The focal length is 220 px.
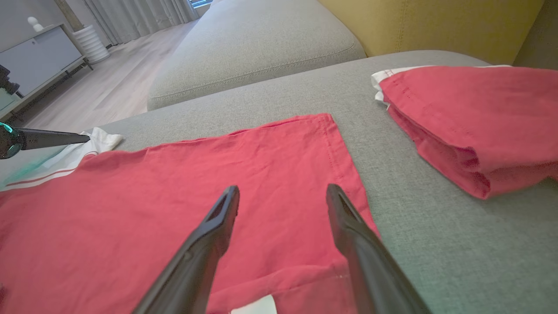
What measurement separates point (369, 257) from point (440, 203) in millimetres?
116

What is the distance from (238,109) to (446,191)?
9.29 inches

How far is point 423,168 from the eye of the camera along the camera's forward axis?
0.166 meters

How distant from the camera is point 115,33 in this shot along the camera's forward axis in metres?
2.933

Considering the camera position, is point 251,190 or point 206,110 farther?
point 206,110

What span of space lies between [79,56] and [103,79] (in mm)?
687

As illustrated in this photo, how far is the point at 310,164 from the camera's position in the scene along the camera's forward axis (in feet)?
0.612

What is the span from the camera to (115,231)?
0.582ft

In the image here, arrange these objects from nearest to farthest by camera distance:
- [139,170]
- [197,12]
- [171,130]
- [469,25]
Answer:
1. [139,170]
2. [171,130]
3. [469,25]
4. [197,12]

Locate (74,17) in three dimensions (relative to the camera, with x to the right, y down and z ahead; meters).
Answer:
(-2.345, -1.800, 2.296)

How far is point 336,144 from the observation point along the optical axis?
19.6cm

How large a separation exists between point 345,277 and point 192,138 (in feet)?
0.688

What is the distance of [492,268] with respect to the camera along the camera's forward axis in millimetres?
116

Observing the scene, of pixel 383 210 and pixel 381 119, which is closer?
pixel 383 210

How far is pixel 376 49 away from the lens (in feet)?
1.547

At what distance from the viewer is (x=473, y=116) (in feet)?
0.468

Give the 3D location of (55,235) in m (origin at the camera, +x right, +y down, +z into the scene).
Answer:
(-0.206, 0.057, 0.188)

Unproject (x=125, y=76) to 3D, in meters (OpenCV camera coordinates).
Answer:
(-1.347, -0.861, 1.841)

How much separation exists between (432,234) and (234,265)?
0.129m

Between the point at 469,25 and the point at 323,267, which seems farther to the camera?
the point at 469,25

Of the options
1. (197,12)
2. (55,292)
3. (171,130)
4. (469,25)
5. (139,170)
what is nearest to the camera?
(55,292)

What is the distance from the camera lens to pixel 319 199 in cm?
16.3

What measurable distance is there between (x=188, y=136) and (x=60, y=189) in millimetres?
155
